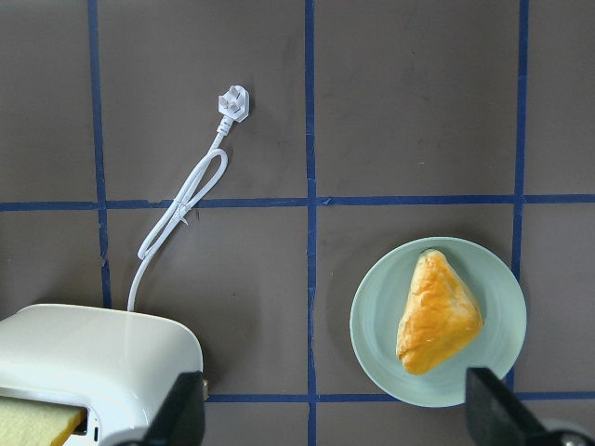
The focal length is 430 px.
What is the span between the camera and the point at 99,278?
1.682ft

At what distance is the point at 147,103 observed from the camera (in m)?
0.491

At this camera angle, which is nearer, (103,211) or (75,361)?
(75,361)

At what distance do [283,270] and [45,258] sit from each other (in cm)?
28.3

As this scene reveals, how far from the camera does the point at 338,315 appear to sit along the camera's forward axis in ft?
1.675

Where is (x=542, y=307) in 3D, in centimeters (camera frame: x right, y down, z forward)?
(28.4, 9.8, 50.4)

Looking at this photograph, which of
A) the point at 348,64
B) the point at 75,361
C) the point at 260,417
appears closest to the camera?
the point at 75,361

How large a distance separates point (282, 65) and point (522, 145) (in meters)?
0.285

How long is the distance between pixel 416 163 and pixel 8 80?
0.474 meters

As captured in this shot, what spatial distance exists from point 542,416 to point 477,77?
0.408 m

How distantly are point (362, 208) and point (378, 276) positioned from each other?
8.0 centimetres

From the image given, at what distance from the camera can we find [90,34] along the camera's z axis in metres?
0.484

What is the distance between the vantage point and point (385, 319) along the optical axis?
0.502m

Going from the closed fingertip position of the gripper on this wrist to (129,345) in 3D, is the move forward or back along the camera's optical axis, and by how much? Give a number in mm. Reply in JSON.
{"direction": "forward", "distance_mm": 264}

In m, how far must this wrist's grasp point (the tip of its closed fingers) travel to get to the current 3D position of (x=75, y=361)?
0.309

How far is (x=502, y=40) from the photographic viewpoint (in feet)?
1.558

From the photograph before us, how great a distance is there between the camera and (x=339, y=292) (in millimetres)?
508

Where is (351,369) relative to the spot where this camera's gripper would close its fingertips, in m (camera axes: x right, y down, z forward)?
(0.051, 0.117, 0.357)

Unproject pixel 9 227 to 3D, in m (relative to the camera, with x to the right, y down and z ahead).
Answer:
(-0.343, 0.005, 0.510)

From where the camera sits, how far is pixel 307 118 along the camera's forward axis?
488 millimetres

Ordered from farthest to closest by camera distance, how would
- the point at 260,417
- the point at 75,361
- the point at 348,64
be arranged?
1. the point at 260,417
2. the point at 348,64
3. the point at 75,361

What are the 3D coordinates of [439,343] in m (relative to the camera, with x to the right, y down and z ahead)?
(0.151, 0.130, 0.468)

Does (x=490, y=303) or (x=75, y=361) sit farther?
(x=490, y=303)

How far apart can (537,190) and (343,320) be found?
0.267 metres

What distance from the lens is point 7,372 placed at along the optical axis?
1.182ft

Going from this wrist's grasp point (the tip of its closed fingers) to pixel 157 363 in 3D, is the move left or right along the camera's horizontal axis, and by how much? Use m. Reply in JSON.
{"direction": "left", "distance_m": 0.147}
